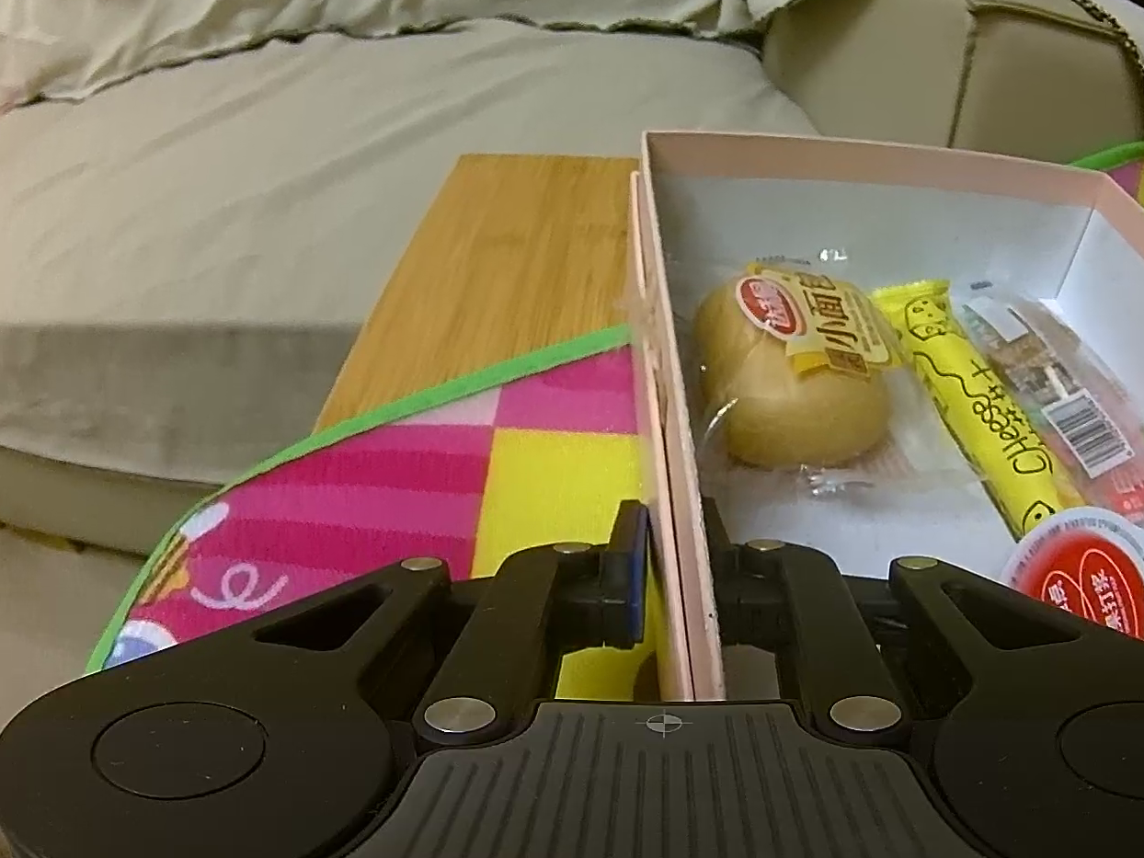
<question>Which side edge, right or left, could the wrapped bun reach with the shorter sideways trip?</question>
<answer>Right</answer>
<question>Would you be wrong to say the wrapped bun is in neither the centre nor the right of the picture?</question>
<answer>Yes</answer>
